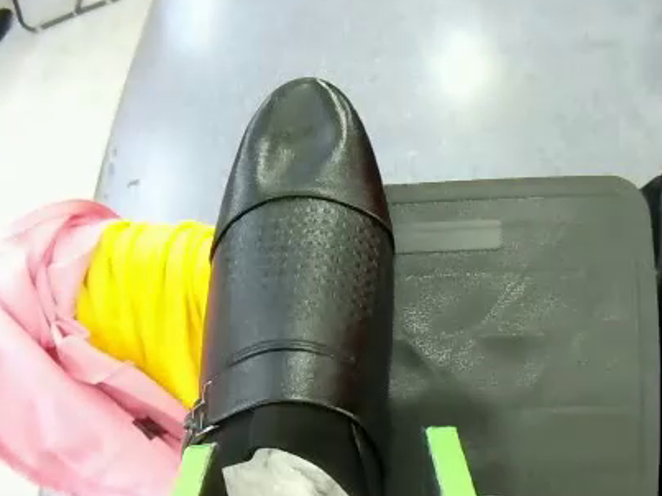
What's the camera's distance to the point at (99, 450)? -> 65.2 centimeters
What's the distance to the stand at (528, 329) from the camera position? -> 26.5 centimeters
Distance of the point at (99, 381) from the lens? -> 62.8 centimeters
How far away from the viewer does the black glossy shoe at (289, 278) sit? -> 23.1 centimeters
What depth does the camera see the point at (257, 38) at? -> 186.4 centimeters
How far away from the viewer does the point at (101, 94) sit? -> 191.4 centimeters
How far away from the viewer does the point at (634, 472) sit? -> 24.2 centimeters
Guess how far the point at (362, 91) is from the lens. -> 167.3 centimeters
